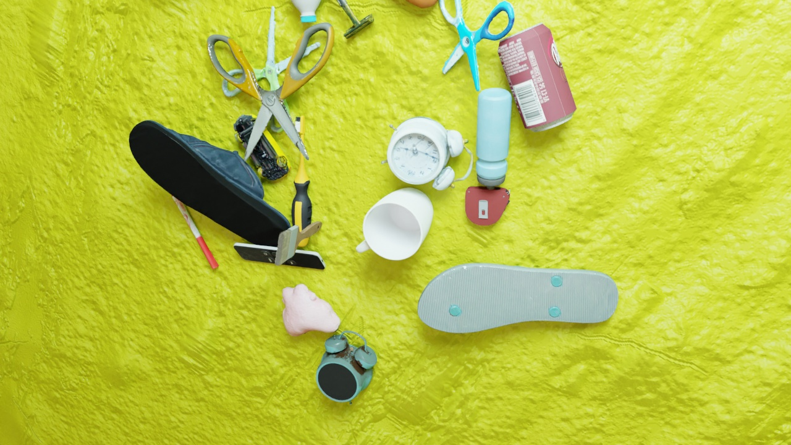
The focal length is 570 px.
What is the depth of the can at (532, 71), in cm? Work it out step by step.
Opposite edges: (520, 31), (554, 127)
Physical size across the line of sight: about 11.9 cm
Size in pixels = sqrt((554 - 520)^2 + (127 - 31)^2) = 102 px
Distance = focal length * physical size / size in pixels = 570 * 11.9 / 102 = 66.5 cm
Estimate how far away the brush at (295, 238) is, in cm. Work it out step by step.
Opposite edges: (319, 221), (276, 265)
Physical size across the line of sight: about 8.6 cm
Size in pixels = sqrt((319 - 276)^2 + (265 - 221)^2) = 62 px
Distance = focal length * physical size / size in pixels = 570 * 8.6 / 62 = 79.1 cm
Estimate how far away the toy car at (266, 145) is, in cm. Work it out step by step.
Opposite edges: (241, 115), (279, 178)
Physical size across the line of sight: about 10.8 cm
Size in pixels = sqrt((279 - 241)^2 + (178 - 115)^2) = 74 px
Distance = focal length * physical size / size in pixels = 570 * 10.8 / 74 = 83.2 cm
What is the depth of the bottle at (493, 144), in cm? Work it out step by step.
Opposite edges: (495, 87), (490, 188)
Physical size across the line of sight: about 12.6 cm
Size in pixels = sqrt((495 - 490)^2 + (188 - 87)^2) = 101 px
Distance = focal length * physical size / size in pixels = 570 * 12.6 / 101 = 71.1 cm
